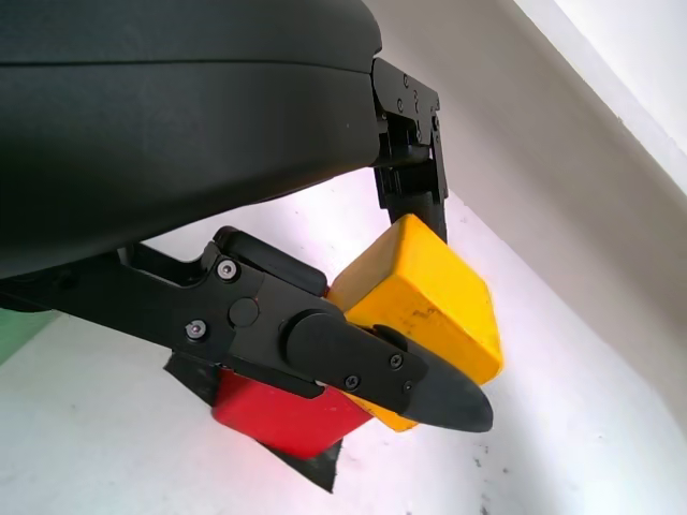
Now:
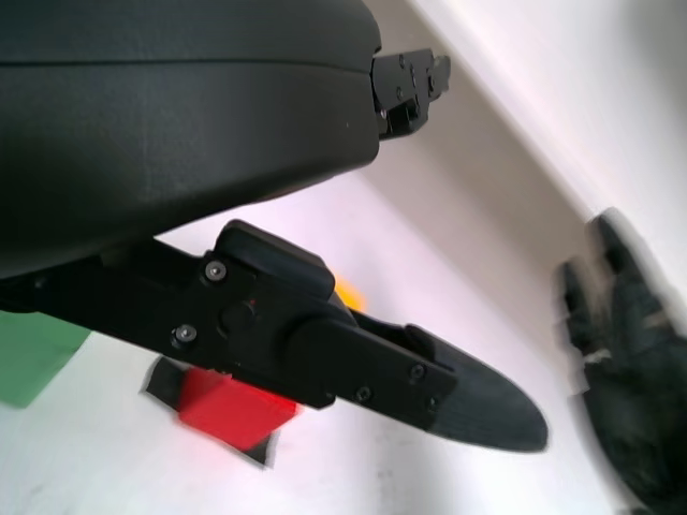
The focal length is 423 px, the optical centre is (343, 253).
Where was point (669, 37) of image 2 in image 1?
out of view
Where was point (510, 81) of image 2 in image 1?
[653, 19]
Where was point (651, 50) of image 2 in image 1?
out of view
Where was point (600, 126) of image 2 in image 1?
out of view
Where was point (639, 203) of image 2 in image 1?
out of view
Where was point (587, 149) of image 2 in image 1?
out of view
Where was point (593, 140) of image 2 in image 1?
out of view
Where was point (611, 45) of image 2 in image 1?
out of view
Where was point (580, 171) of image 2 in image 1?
out of view
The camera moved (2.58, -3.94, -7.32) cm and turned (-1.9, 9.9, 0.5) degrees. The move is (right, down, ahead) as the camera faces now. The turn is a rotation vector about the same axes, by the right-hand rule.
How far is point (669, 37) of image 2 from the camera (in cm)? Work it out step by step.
In image 1: out of view, so can't triangulate
Depth: about 54.6 cm
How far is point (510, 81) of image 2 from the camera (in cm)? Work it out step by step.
In image 1: (653, 19)
Lens distortion: small
Without the rotation = (653, 19) rotated by (1.9, -9.9, -0.5) degrees = (555, 23)
Parallax in y = 23 - 81 = -58 px
Pixels from centre = 23 - 253 = -230 px
Depth = (focal length * move down - pixels from centre * move ahead) / parallax = (423 * (-3.94) - (-230) * (-7.32)) / (-58) = (-1666.62 - 1683.6) / (-58) = -3350.22 / (-58) = 57.8 cm
